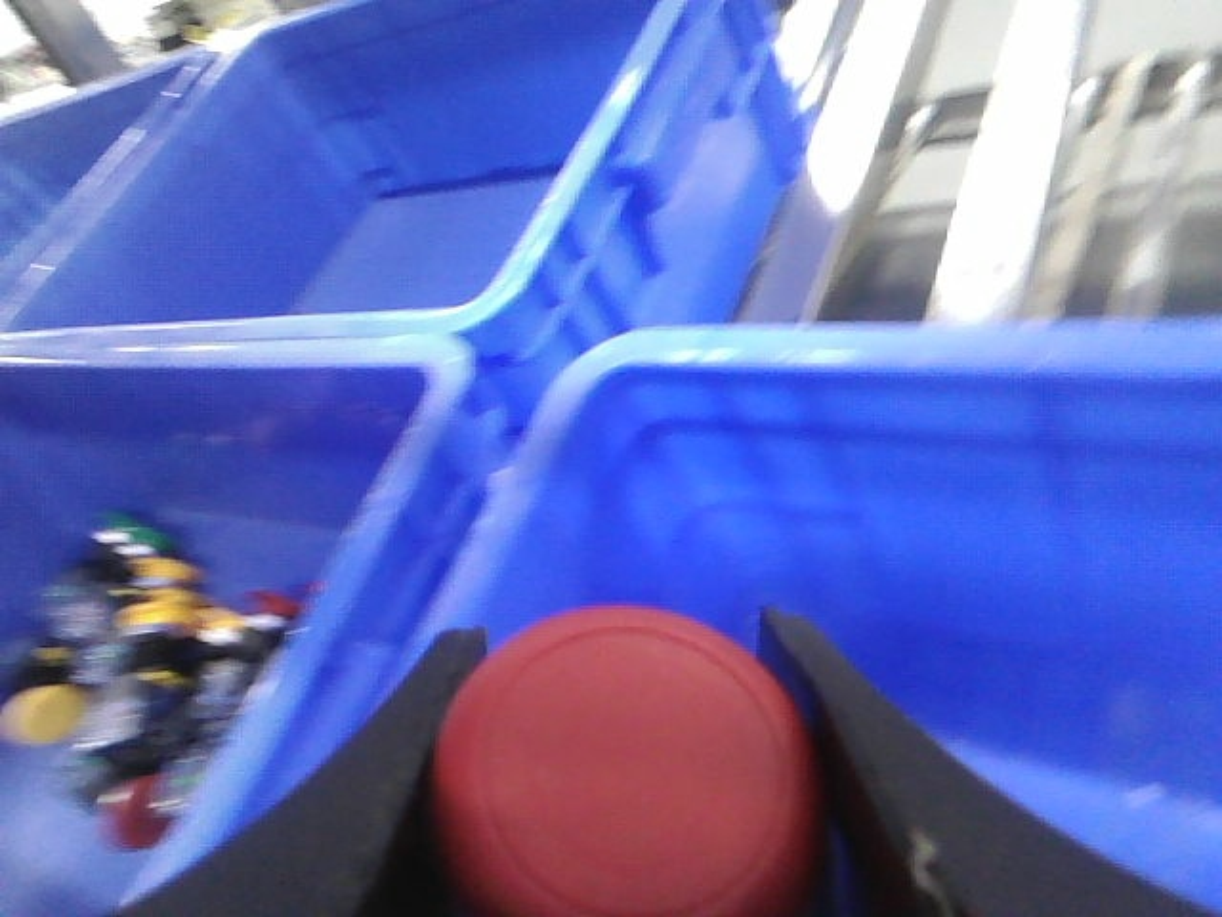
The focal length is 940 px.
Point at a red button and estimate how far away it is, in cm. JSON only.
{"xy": [625, 772], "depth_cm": 8.3}
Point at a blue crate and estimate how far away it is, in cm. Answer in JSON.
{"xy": [329, 463], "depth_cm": 47.4}
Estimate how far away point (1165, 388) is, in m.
0.22
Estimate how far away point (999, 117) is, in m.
0.55
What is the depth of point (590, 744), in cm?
8.5
